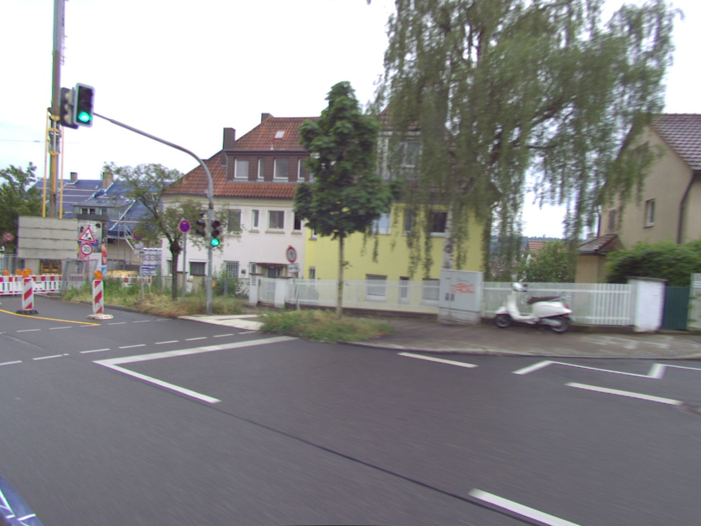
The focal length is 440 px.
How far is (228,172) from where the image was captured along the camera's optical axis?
85.3 feet

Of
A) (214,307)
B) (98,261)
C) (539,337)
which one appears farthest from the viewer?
(98,261)

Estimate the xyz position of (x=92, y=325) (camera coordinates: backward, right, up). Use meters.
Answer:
(-13.00, -7.81, -1.82)

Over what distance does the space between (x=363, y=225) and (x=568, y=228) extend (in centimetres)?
773

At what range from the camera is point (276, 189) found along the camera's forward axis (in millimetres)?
25057

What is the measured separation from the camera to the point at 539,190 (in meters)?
15.2

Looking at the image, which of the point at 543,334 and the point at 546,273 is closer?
the point at 543,334

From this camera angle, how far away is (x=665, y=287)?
10415 mm

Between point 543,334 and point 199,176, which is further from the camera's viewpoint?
point 199,176

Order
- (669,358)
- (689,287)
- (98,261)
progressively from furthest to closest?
1. (98,261)
2. (689,287)
3. (669,358)

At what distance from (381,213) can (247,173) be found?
18.4 metres

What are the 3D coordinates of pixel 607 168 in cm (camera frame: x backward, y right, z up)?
(-1233, 712, 254)

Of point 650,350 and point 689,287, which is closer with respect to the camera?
point 650,350

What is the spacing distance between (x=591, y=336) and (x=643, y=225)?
1112 cm

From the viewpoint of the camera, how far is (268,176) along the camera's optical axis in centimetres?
2554

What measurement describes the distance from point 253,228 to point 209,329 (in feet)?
47.2

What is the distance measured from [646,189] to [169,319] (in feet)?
49.0

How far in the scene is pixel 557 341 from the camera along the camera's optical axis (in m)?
9.81

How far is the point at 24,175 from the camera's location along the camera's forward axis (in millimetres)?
29354

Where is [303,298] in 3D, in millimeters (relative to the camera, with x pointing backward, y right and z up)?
(-16403, -1763, -1310)

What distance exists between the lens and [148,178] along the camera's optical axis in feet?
46.7

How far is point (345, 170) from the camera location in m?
10.0

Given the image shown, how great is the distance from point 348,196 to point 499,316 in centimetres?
497
